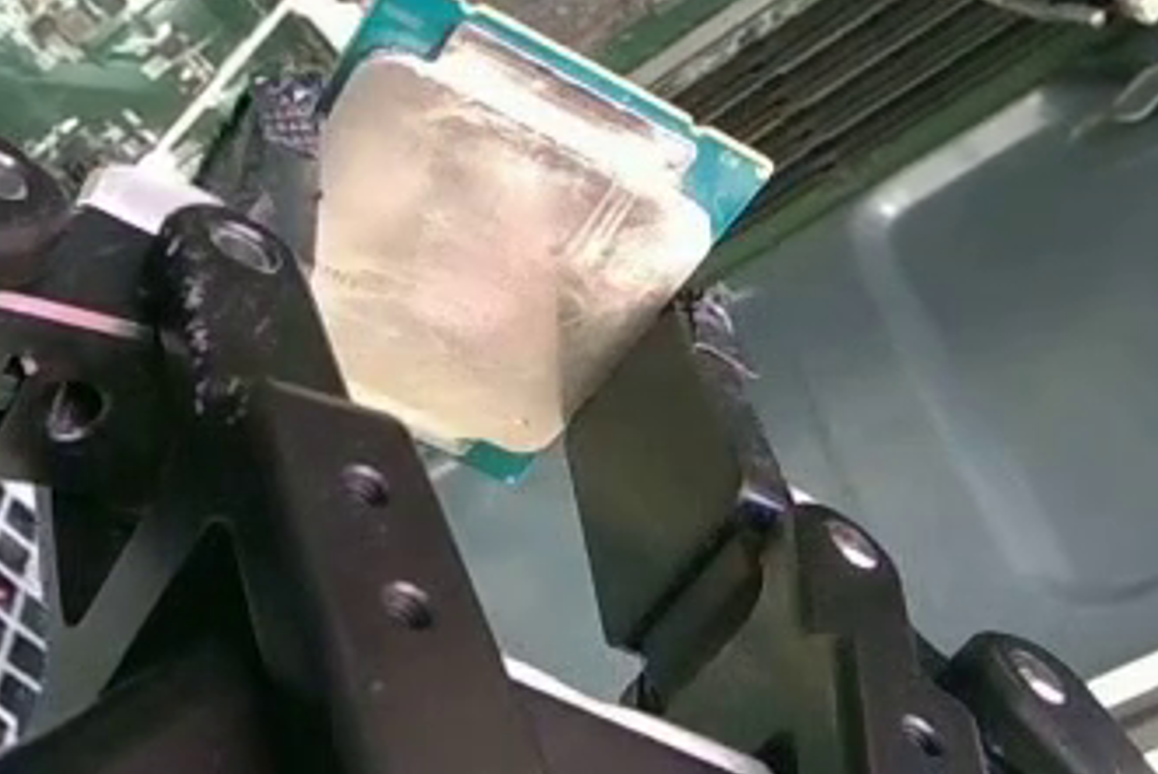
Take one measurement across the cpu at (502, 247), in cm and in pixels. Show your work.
True size ≈ 4.0 cm
Edges: (318, 147), (644, 325)
Size in the image = sqrt((644 - 318)^2 + (325 - 147)^2) = 371 px
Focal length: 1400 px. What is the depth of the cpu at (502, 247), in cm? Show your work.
Distance from the camera = focal length * true size / size in the image = 1400 * 4.0 / 371 = 15.1 cm
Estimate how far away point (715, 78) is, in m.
0.299
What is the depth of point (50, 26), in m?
0.296
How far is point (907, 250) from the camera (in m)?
0.300
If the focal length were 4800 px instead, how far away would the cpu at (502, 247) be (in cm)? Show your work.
Distance from the camera = focal length * true size / size in the image = 4800 * 4.0 / 371 = 51.8 cm
